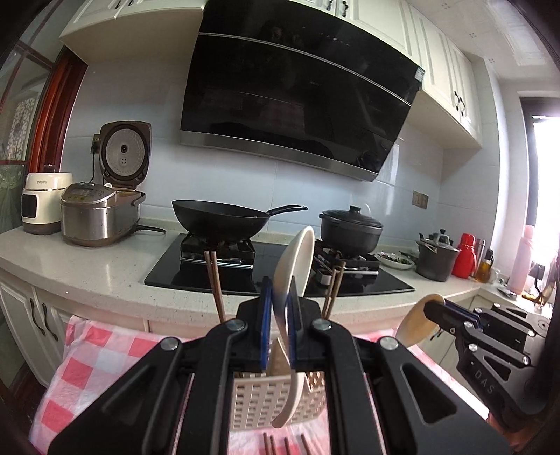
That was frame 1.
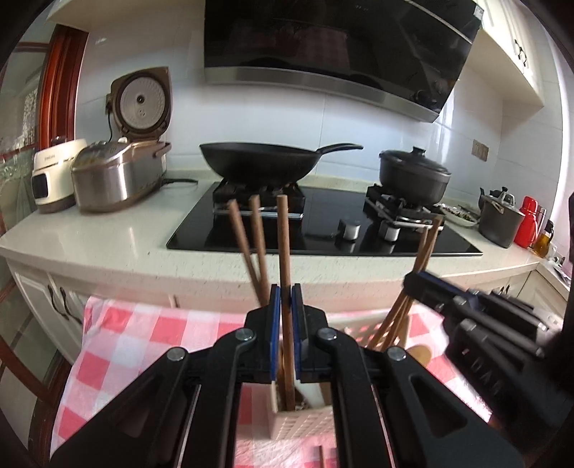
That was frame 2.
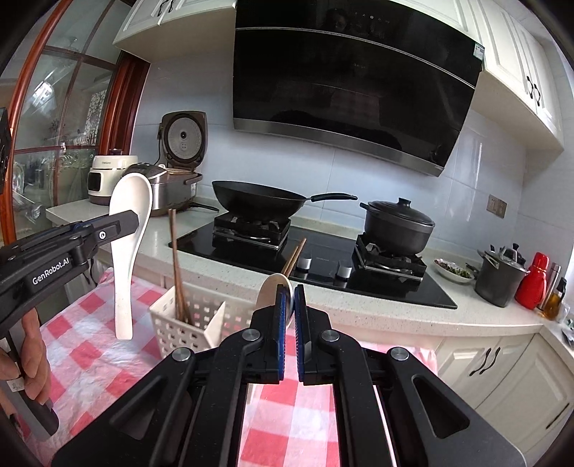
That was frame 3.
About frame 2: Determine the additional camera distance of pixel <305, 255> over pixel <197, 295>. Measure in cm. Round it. About 7 cm
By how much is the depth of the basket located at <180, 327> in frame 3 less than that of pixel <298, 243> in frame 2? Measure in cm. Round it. 19 cm
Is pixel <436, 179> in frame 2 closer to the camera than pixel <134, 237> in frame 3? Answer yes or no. No
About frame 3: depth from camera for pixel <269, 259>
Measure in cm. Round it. About 57 cm
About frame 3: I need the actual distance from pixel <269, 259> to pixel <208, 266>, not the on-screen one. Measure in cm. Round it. About 16 cm
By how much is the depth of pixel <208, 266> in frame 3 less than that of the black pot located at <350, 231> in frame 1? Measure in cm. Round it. 20 cm
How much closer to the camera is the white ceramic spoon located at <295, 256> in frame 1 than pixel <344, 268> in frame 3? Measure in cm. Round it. 40 cm
